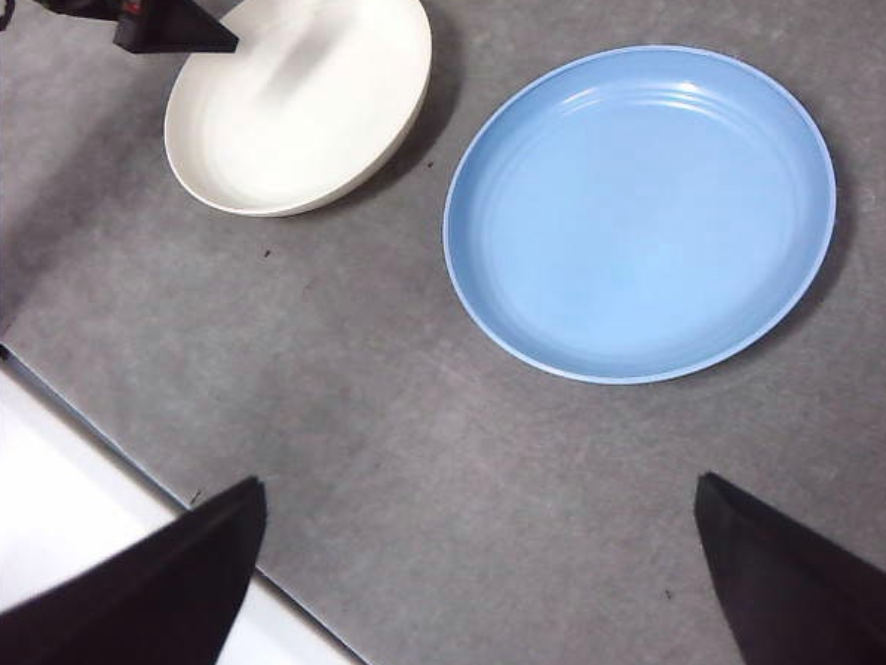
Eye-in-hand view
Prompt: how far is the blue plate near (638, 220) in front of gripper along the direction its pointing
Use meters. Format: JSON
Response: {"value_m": 0.262}

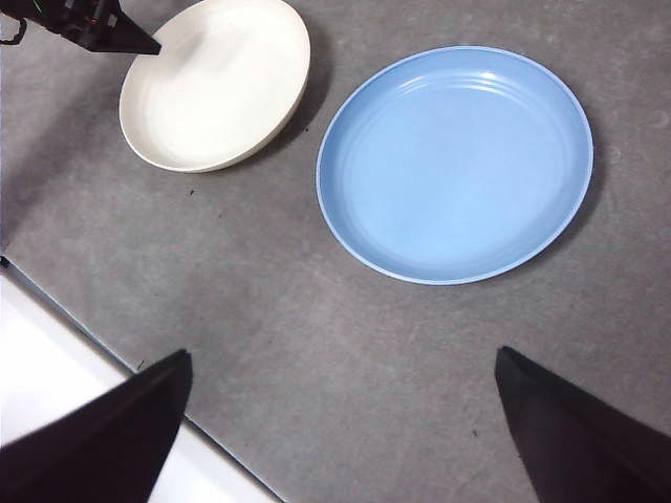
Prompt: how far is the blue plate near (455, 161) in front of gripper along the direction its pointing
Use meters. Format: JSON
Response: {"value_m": 0.266}

